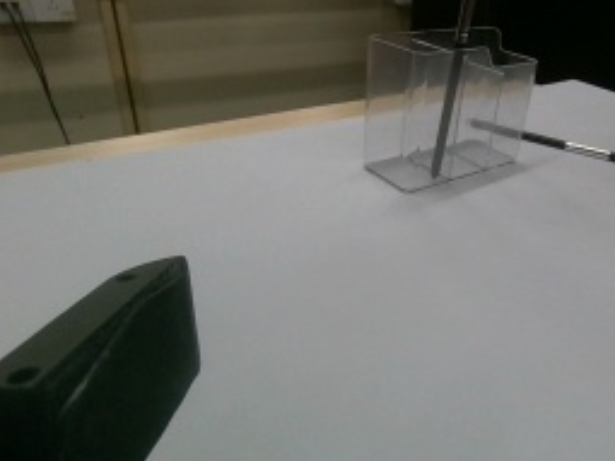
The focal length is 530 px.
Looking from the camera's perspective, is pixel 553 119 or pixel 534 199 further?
pixel 553 119

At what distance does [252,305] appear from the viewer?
270 mm

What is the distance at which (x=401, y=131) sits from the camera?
1.198 feet

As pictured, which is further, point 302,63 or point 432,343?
point 302,63

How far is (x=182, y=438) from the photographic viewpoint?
20.3 cm

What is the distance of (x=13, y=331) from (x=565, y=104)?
0.566 metres

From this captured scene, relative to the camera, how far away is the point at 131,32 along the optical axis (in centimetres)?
141.2

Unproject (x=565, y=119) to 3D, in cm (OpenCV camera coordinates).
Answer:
(27.6, -12.0, 52.8)

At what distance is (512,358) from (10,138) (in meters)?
1.418

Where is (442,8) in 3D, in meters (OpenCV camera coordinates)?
(0.368, -0.605, 1.397)

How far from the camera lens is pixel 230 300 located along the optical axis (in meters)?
0.274

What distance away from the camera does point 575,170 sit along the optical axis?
415 mm

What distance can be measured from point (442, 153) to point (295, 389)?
22.2 centimetres

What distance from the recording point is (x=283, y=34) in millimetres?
1608

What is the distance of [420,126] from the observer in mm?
353

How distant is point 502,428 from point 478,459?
0.063ft

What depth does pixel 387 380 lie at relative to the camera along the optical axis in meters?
0.224

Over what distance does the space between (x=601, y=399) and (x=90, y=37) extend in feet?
4.702

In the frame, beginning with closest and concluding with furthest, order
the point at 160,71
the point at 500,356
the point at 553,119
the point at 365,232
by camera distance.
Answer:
the point at 500,356, the point at 365,232, the point at 553,119, the point at 160,71

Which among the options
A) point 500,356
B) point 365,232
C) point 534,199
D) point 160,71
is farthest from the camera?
point 160,71

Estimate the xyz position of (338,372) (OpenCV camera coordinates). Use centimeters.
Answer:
(1.4, 6.2, 22.9)

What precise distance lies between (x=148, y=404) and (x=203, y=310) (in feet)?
0.623
